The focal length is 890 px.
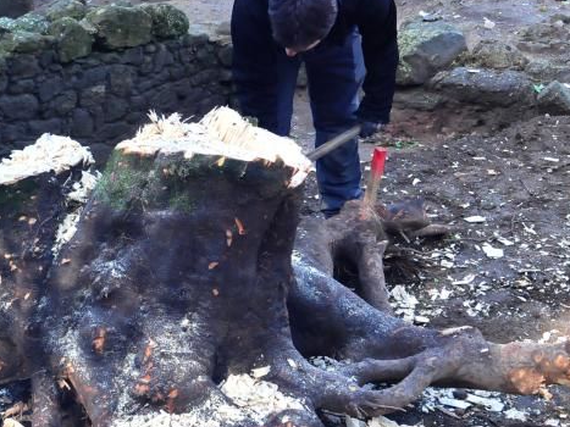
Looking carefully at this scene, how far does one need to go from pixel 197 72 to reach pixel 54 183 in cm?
342

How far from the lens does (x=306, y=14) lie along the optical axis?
3.58 meters

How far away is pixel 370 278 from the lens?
4.03 meters

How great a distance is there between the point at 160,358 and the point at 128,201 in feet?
1.63

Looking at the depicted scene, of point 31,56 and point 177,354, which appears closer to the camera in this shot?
point 177,354

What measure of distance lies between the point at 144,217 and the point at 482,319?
1.94m

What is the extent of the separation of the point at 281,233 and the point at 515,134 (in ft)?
11.4

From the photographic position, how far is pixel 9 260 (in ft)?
10.0

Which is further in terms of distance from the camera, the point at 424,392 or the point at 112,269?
the point at 424,392

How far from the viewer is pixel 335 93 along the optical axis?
449 cm

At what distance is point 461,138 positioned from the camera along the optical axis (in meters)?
6.13

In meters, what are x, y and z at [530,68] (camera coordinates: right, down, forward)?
(1.77, -1.06, 6.69)

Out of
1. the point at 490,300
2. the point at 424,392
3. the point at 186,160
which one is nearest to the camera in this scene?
the point at 186,160

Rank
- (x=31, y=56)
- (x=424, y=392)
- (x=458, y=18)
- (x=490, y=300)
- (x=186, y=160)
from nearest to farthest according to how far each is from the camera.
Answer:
(x=186, y=160) → (x=424, y=392) → (x=490, y=300) → (x=31, y=56) → (x=458, y=18)

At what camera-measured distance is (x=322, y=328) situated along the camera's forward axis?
3376 mm

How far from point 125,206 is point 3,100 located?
2.92m

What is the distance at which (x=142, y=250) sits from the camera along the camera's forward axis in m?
2.82

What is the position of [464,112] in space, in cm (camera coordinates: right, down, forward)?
(127, -73, 655)

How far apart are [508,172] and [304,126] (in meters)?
1.65

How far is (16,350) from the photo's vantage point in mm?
3030

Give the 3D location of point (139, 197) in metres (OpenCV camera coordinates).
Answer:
(-0.46, -0.05, 2.81)

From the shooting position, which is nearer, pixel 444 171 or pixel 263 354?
pixel 263 354

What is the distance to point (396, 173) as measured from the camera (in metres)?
5.67
